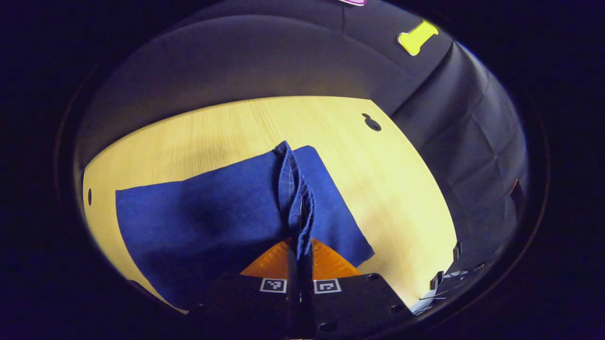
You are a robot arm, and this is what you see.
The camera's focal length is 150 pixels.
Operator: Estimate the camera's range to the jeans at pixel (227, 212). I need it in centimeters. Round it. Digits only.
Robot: 17
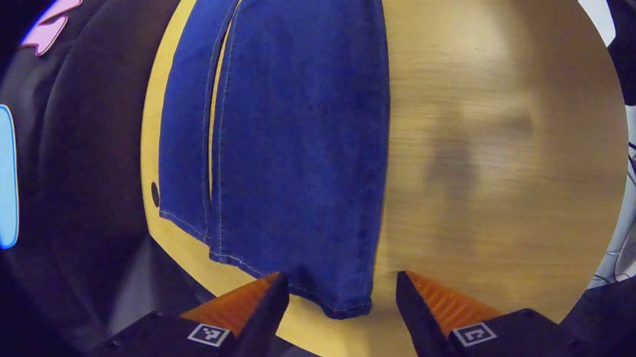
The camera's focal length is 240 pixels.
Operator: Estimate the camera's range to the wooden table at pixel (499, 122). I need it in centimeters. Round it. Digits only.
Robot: 9
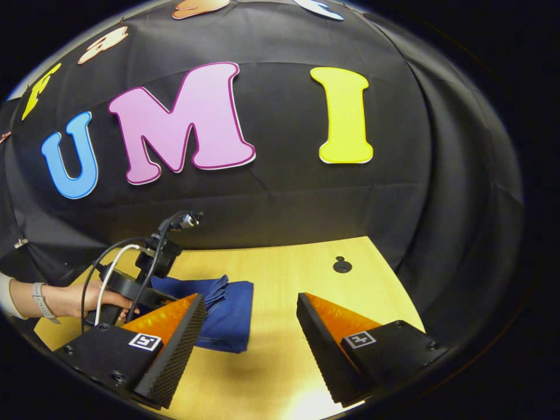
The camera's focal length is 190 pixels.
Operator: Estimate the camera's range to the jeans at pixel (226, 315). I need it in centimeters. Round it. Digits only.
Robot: 33
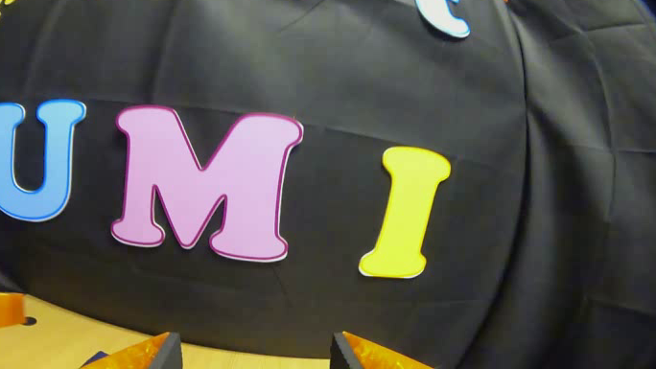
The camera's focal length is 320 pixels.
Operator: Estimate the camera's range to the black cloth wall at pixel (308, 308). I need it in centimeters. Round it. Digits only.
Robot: 63
